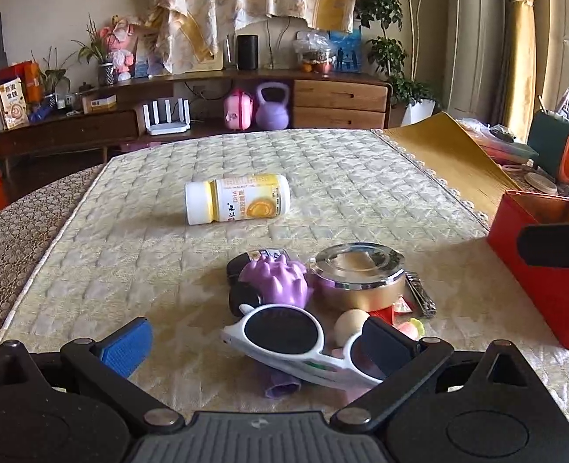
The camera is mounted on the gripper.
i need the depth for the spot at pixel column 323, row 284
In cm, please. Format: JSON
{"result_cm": 23.0}
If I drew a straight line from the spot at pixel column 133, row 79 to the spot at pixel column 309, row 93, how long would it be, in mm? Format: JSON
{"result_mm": 1023}
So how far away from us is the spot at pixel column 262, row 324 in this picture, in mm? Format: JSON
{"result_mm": 186}
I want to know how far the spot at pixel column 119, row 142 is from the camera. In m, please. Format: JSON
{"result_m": 1.630}
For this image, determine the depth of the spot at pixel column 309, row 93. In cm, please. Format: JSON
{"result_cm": 156.8}
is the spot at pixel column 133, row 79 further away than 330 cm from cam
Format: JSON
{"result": false}
